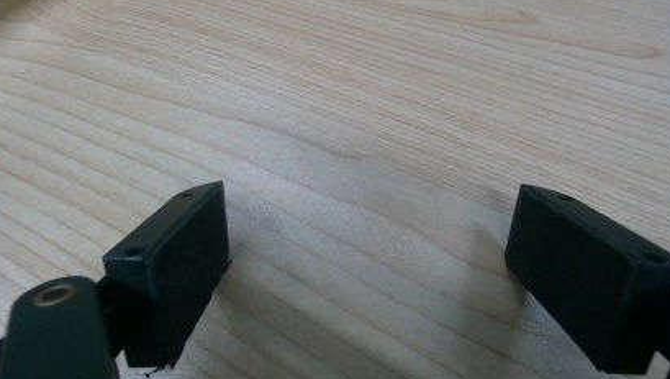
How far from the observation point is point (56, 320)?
0.163ft

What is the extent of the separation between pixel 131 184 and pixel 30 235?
31mm

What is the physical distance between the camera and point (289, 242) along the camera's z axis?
0.339ft

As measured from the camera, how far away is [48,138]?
0.393 ft

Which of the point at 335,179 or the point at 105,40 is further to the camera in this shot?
the point at 105,40

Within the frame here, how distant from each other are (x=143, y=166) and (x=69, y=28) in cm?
8.2

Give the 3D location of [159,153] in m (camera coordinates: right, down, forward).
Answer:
(-0.058, -0.012, 0.117)

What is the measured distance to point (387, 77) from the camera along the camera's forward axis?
133 mm

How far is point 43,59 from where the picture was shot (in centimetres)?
13.7

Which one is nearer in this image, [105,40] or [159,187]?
[159,187]

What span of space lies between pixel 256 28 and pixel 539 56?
11.3 cm

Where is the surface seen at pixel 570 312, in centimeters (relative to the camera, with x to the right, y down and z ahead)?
(4.7, 2.4, 7.0)

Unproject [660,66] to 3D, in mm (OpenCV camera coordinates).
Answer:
(124, -47, 136)

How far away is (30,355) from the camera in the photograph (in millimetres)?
44

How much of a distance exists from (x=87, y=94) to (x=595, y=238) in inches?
6.24

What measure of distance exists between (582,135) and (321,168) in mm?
89

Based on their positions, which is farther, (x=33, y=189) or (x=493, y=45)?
(x=493, y=45)

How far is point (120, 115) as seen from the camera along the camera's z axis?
124mm

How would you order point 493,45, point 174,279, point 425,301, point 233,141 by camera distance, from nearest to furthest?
point 174,279 → point 425,301 → point 233,141 → point 493,45

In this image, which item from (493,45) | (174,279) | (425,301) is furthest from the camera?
(493,45)

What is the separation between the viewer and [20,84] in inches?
5.15

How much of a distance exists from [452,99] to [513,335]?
7.9 centimetres

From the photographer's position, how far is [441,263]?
0.101 m
